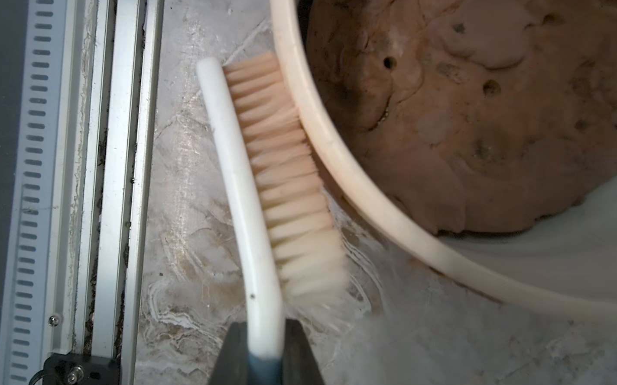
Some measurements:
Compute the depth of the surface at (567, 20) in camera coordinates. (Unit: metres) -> That's 0.150 metres.
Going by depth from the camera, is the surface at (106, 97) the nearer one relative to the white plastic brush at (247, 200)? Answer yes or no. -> No
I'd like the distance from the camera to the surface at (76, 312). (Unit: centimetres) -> Close to 25.6 centimetres.
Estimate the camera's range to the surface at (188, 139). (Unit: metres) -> The depth is 0.251 metres.
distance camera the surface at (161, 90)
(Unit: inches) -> It's roughly 9.7 inches from the lens.
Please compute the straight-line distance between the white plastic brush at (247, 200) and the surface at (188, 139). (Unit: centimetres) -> Around 19.9 centimetres, point to point.
